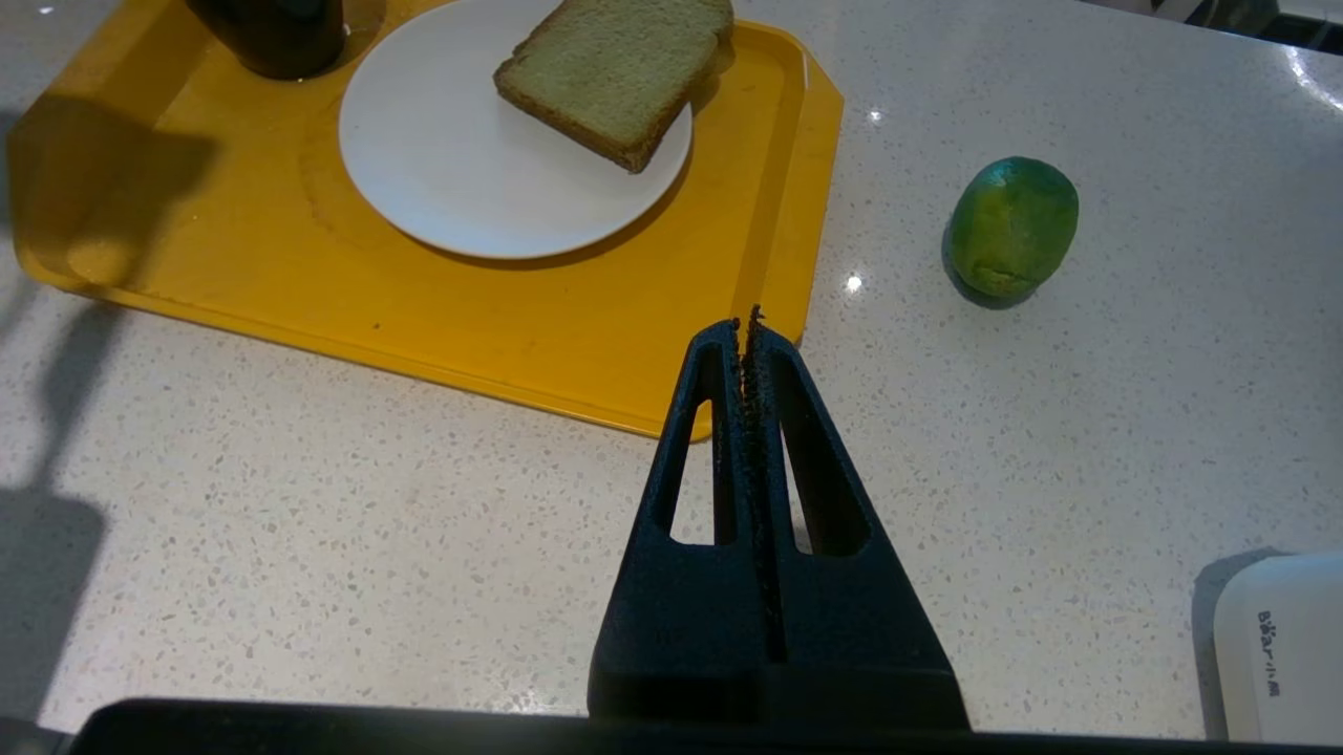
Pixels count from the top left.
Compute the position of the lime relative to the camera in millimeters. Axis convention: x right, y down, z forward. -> (177, -82, 343)
